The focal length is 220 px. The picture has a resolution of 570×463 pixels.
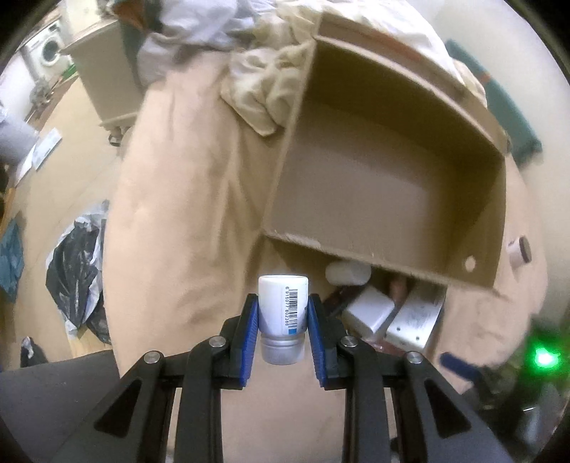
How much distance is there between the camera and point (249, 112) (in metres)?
0.25

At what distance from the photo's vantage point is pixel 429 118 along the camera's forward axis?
18.3 centimetres

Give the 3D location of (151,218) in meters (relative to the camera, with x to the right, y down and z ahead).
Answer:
(-0.144, -0.026, 0.209)

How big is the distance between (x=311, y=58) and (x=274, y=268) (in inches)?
7.95

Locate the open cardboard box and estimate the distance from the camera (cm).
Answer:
(388, 185), 25.0 cm

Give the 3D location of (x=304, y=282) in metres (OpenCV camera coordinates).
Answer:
(0.011, 0.020, 0.109)

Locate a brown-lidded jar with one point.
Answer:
(518, 251)

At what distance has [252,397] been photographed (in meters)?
0.17

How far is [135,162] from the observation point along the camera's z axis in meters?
0.23

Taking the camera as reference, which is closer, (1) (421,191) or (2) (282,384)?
(2) (282,384)

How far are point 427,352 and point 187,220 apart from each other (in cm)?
33.7

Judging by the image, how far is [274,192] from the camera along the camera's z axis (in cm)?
13.8

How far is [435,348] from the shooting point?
0.22 metres

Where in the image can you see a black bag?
[74,270]

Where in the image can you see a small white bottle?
[283, 313]

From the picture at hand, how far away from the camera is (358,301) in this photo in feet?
0.69

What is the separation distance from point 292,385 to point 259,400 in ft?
0.12

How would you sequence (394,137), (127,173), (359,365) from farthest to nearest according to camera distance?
(394,137) > (127,173) > (359,365)

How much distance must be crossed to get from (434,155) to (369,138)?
116mm

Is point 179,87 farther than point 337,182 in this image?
Yes

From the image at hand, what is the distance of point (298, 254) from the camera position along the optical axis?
22.7cm
